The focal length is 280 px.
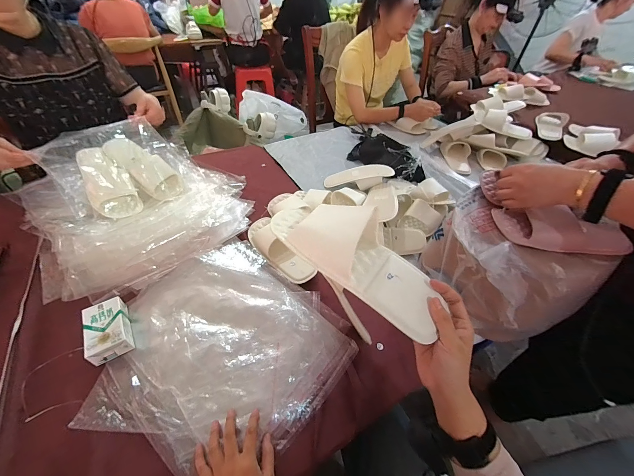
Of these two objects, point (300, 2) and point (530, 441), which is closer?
point (530, 441)

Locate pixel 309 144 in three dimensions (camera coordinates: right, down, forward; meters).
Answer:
(-0.030, -0.365, 1.091)

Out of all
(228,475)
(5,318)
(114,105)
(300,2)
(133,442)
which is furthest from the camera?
(300,2)

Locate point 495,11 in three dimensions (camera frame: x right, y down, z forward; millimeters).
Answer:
(812, -1030, 1265)

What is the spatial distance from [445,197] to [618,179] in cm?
46.8

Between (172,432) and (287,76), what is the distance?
253.3 centimetres

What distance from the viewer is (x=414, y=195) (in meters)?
0.83

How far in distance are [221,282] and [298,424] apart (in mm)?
323

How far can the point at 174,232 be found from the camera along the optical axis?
652 mm

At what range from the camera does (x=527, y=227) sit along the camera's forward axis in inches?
19.60

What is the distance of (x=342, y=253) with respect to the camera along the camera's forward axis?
0.34 metres

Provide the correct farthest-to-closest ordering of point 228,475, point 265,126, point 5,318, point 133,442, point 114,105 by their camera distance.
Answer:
point 265,126, point 114,105, point 5,318, point 133,442, point 228,475

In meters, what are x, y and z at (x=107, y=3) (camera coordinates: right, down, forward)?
(-1.199, -1.337, 1.589)

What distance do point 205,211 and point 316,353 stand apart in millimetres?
435

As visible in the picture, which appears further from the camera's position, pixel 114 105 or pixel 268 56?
pixel 268 56

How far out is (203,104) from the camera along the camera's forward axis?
1.30m

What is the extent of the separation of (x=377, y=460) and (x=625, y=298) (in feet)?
1.83

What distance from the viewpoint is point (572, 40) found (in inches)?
59.15

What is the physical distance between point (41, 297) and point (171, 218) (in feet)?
0.98

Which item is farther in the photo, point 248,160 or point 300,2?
point 300,2

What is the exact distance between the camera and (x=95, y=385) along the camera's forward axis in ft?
1.58

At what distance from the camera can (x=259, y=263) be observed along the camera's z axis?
664 mm

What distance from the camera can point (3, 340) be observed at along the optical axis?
51.1 centimetres
